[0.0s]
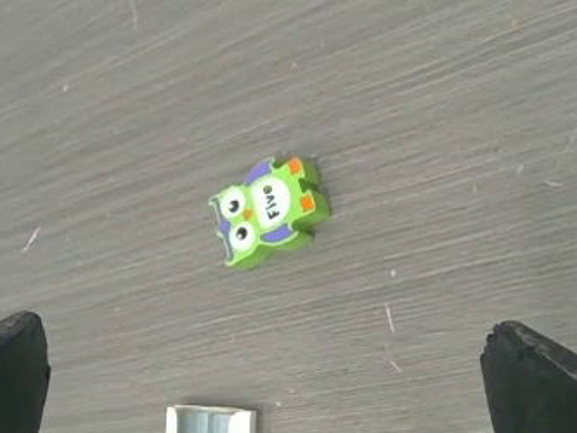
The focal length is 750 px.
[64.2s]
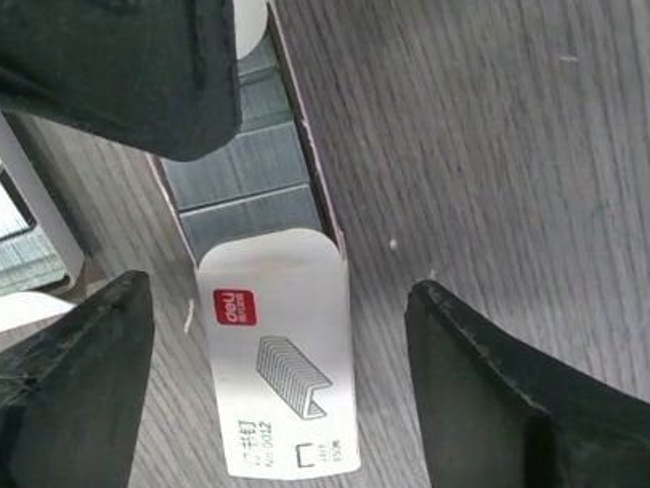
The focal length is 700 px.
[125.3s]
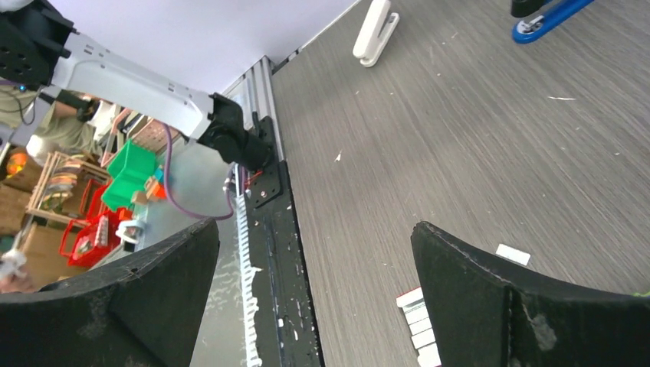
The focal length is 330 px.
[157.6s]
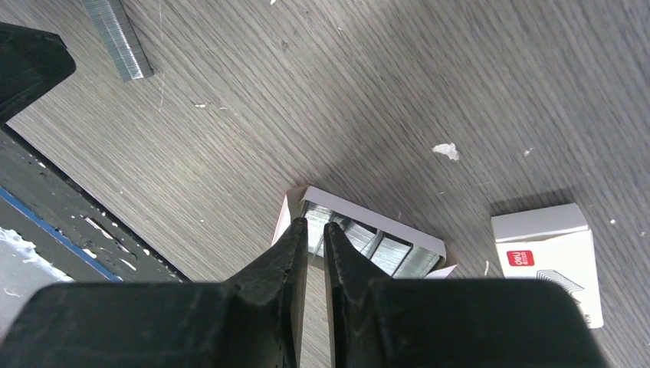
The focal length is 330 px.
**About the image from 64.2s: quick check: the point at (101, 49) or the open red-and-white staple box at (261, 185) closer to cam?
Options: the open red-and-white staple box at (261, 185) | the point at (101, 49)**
the point at (101, 49)

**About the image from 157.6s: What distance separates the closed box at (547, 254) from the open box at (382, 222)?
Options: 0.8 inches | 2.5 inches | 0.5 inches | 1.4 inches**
2.5 inches

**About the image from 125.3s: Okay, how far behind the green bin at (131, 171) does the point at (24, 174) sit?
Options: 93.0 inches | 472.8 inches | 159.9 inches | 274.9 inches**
93.0 inches

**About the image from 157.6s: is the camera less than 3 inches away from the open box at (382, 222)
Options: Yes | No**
No

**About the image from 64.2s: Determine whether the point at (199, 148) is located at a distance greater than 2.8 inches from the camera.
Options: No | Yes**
Yes

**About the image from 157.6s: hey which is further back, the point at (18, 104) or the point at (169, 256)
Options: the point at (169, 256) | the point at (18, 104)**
the point at (169, 256)

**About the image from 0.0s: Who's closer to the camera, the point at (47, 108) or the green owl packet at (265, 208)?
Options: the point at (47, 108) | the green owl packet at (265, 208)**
the green owl packet at (265, 208)

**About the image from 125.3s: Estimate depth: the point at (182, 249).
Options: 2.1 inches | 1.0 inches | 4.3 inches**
4.3 inches

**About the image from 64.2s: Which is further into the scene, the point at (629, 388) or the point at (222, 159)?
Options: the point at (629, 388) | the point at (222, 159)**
the point at (629, 388)

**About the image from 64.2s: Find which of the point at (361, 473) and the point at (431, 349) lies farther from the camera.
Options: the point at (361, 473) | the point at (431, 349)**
the point at (361, 473)

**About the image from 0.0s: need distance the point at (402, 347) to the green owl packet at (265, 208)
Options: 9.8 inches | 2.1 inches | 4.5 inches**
4.5 inches

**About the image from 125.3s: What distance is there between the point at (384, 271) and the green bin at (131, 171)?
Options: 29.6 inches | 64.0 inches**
29.6 inches

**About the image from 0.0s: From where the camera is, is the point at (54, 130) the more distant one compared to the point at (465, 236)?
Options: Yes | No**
Yes

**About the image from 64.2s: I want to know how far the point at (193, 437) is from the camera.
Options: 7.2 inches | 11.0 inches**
7.2 inches

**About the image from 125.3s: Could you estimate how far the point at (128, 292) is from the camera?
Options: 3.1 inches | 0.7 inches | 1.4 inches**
3.1 inches

